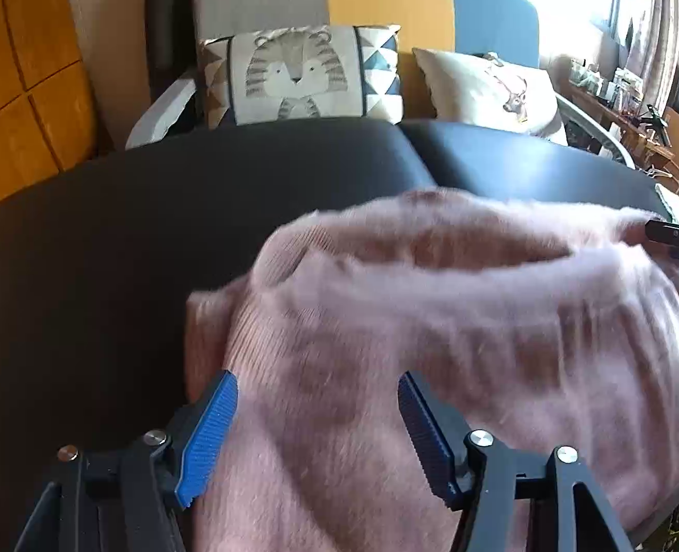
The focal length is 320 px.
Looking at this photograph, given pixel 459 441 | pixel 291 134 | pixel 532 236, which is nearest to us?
pixel 459 441

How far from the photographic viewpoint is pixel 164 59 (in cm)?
67.7

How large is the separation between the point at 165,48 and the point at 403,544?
1.114m

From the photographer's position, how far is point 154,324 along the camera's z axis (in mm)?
195

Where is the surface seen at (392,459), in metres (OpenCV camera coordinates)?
(0.024, 0.077, 0.117)

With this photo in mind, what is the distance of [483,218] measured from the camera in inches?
8.24

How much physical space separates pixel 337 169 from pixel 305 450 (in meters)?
0.269

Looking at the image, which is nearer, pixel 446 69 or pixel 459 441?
pixel 459 441

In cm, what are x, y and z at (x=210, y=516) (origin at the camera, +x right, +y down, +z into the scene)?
(-5.1, 9.9, 9.4)

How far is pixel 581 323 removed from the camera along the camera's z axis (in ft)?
0.487

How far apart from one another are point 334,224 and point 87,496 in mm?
203

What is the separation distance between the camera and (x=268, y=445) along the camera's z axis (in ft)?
0.398

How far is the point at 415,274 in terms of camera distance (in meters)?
0.191

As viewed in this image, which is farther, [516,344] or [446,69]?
[446,69]

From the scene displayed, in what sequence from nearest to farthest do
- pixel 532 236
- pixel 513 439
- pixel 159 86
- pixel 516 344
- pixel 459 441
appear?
pixel 459 441, pixel 513 439, pixel 516 344, pixel 532 236, pixel 159 86

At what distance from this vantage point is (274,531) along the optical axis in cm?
9.5

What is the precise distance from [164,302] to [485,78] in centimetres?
91.4

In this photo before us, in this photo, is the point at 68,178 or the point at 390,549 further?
the point at 68,178

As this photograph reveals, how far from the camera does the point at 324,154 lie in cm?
33.5

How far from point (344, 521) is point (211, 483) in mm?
58

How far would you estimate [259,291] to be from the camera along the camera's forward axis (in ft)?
0.541

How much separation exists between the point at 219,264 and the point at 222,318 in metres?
0.084

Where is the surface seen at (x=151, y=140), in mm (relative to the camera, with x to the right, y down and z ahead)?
(-324, -244, 447)
